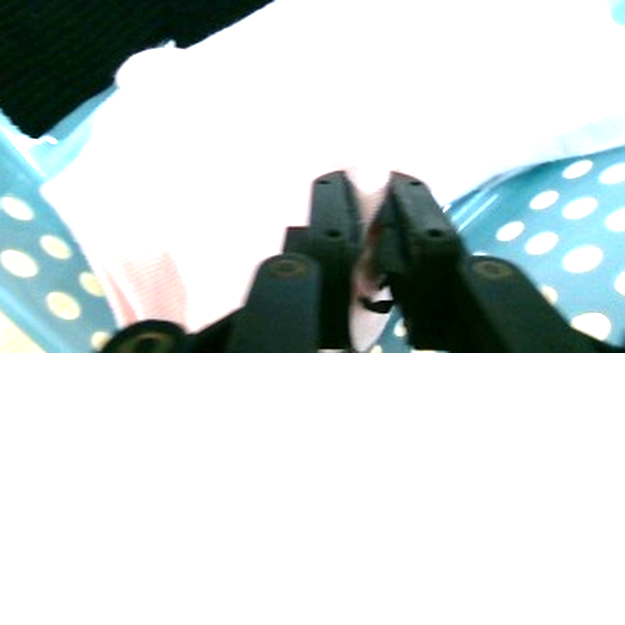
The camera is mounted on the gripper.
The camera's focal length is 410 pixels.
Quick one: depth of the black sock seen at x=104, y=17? 13.1 centimetres.
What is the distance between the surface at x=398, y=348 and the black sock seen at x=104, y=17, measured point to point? 13.7 centimetres.
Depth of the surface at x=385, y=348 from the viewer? 12.3 centimetres.
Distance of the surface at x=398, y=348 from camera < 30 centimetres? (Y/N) Y.
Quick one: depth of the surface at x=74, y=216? 11.6 centimetres.
